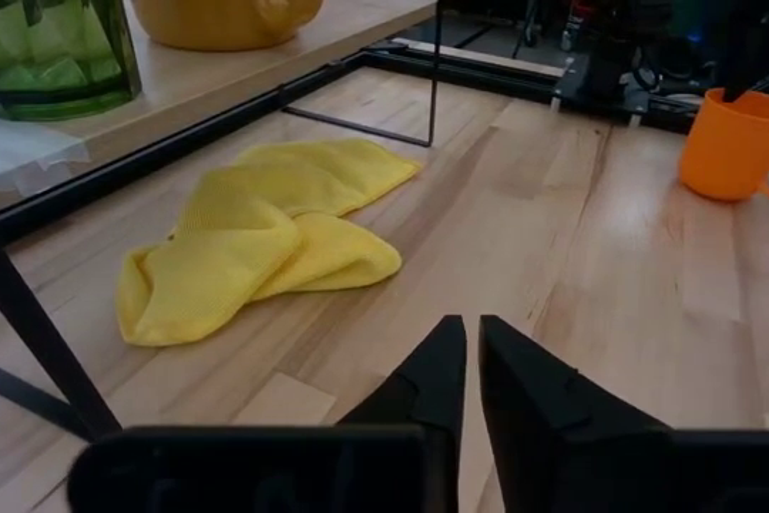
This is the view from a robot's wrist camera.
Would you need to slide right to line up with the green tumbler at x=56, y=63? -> No
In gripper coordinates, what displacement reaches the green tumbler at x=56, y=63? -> The gripper should go 0.161 m left, 0.068 m up and 0.100 m forward.
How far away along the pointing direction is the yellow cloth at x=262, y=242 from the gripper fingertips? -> About 0.188 m along the axis.
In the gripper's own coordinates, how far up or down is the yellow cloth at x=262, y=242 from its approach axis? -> The gripper's vertical error to the yellow cloth at x=262, y=242, expressed in its own frame, is 0.035 m down.
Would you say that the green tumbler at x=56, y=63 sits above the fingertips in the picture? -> Yes.
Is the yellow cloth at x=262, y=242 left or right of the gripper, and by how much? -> Just about 0.122 m left.
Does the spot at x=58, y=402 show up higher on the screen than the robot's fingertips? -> No.
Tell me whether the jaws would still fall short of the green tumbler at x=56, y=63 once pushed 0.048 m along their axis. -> Yes
